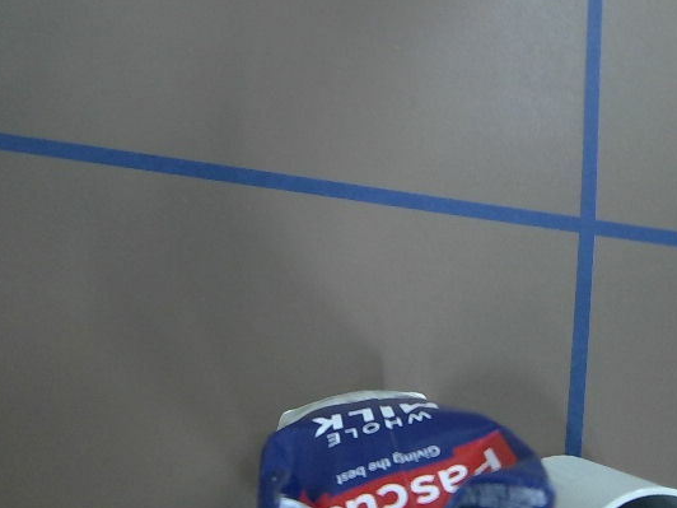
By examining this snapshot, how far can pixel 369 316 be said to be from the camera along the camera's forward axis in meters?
0.347

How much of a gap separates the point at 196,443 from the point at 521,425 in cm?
18.5

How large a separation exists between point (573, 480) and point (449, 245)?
143 millimetres

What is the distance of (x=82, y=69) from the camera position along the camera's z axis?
13.99 inches

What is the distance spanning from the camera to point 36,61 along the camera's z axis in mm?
354

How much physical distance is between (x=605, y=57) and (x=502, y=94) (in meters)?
0.077

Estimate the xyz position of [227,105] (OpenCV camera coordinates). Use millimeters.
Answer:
(-67, -90, 359)

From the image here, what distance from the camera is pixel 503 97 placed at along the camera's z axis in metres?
0.373

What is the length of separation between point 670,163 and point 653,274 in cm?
7.4

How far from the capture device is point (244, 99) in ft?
1.181

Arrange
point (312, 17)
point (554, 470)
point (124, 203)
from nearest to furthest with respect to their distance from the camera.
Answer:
point (554, 470) → point (124, 203) → point (312, 17)

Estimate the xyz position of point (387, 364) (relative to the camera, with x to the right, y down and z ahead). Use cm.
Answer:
(2.9, 6.4, 34.4)

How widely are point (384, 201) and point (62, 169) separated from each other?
18.8cm

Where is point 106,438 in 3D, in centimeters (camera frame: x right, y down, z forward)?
(-12.6, 10.0, 32.8)

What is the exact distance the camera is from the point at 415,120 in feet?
1.202

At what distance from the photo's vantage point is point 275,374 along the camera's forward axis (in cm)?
33.9

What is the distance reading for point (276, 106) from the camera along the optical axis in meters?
0.361

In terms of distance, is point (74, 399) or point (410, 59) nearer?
point (74, 399)

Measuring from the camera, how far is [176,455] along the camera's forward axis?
329 mm

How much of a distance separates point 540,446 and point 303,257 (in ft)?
0.581

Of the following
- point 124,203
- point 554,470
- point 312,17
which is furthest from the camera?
point 312,17

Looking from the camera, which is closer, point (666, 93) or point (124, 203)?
point (124, 203)
